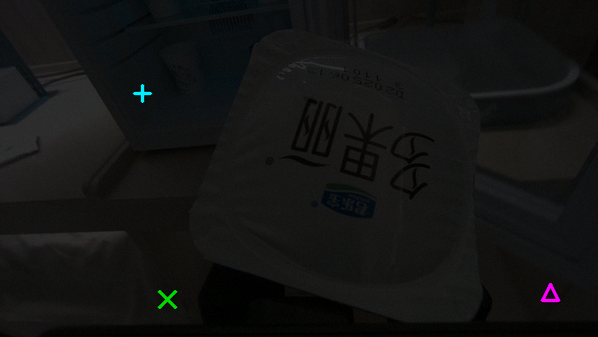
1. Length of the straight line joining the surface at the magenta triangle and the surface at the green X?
925 mm.
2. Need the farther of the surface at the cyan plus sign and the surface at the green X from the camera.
The surface at the green X.
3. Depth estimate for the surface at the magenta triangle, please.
626 mm.
